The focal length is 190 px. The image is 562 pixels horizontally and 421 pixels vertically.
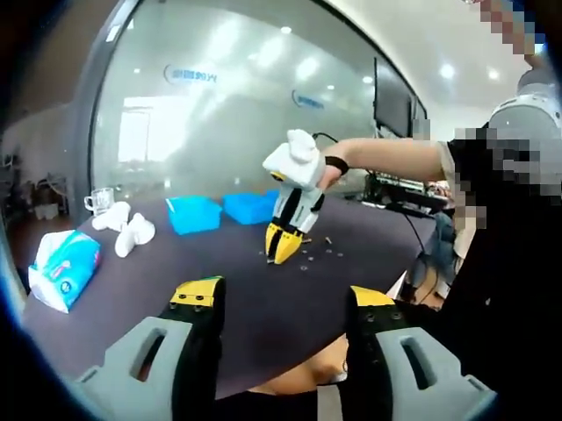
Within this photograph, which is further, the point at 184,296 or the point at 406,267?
the point at 406,267

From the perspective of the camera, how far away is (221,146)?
2.383 feet

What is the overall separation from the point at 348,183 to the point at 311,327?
1271mm

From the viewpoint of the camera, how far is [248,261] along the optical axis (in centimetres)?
30.0

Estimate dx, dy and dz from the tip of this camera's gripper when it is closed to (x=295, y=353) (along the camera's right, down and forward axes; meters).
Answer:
(0.011, 0.092, 0.011)

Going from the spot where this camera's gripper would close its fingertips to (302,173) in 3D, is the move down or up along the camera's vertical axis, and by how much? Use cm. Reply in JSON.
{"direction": "up", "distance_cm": 9.3}

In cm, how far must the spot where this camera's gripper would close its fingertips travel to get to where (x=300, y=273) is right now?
16.6

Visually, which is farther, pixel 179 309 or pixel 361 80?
pixel 361 80

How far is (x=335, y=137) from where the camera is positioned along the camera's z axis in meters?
1.13

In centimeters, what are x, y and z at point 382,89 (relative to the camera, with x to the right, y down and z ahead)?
(48.6, -57.7, 72.1)

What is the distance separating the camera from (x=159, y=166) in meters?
0.59

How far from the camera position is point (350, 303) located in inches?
3.68

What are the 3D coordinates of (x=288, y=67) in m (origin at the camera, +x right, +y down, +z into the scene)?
(0.011, -0.725, 0.802)

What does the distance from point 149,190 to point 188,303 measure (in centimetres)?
71.2

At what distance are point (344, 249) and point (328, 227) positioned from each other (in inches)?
5.33

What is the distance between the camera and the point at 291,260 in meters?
0.32

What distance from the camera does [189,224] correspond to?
37.2 centimetres

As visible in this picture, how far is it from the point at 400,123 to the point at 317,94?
1.788 ft

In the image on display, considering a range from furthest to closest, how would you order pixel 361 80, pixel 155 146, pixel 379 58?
pixel 379 58
pixel 361 80
pixel 155 146

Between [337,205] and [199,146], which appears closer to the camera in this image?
[199,146]

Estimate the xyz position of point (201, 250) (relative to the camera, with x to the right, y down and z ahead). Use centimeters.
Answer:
(-15.8, 8.7, 31.3)

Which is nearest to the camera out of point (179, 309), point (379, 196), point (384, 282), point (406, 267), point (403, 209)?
point (179, 309)

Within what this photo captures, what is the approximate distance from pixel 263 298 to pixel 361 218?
48.0 centimetres

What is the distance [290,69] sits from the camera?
31.88 inches

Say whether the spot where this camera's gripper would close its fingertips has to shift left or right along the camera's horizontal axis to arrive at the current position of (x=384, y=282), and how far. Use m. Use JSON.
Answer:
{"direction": "right", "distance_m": 0.159}

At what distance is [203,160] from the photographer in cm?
69.4

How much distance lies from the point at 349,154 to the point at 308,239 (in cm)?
20.4
